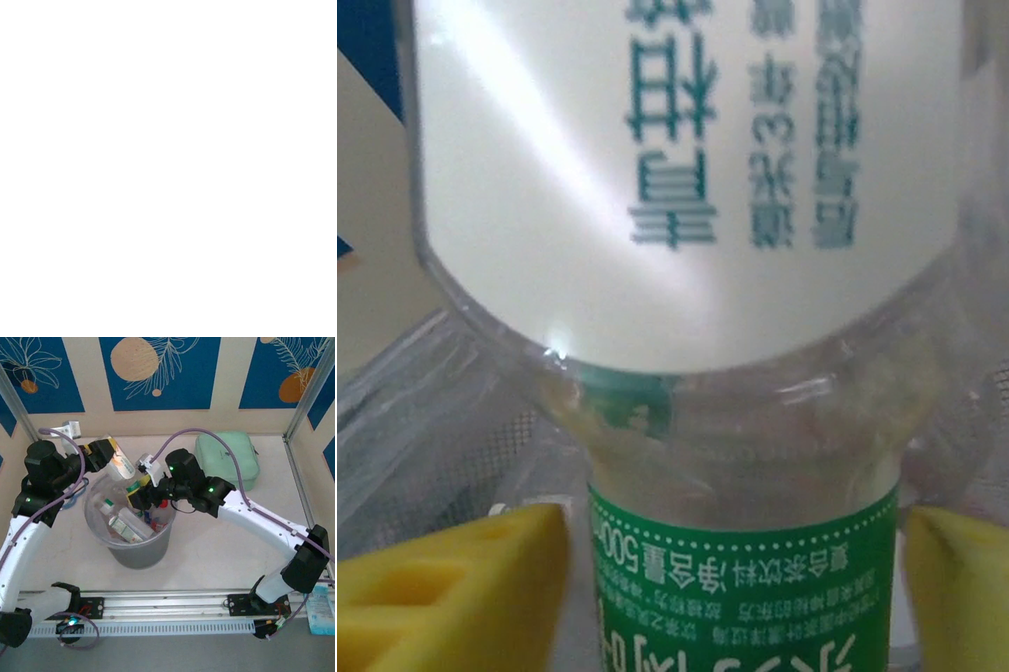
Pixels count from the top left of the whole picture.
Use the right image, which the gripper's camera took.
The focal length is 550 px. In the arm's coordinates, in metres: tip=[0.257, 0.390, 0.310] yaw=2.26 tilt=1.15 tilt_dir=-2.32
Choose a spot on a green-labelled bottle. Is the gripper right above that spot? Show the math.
Green-labelled bottle: at (741, 589)
Going straight down, the gripper lands at: (738, 532)
Gap right in the picture ~ 0.005 m
Gap up in the picture ~ -0.014 m
Picture right, in the arm's axes = (cos(yaw), sin(yaw)) = (cos(2.26), sin(2.26)) = (-0.636, 0.772)
Picture up, in the arm's axes = (-sin(yaw), cos(yaw)) = (-0.772, -0.636)
Move = gap right * picture right + gap up * picture up = 0.005 * (-0.636, 0.772) + (-0.014) * (-0.772, -0.636) = (0.008, 0.013) m
New position = tip + move = (0.257, 0.390) + (0.008, 0.013) = (0.265, 0.403) m
Length of the move = sqrt(0.008**2 + 0.013**2) = 0.015 m
Lined up (within 0.02 m)? 0.015 < 0.02, so yes
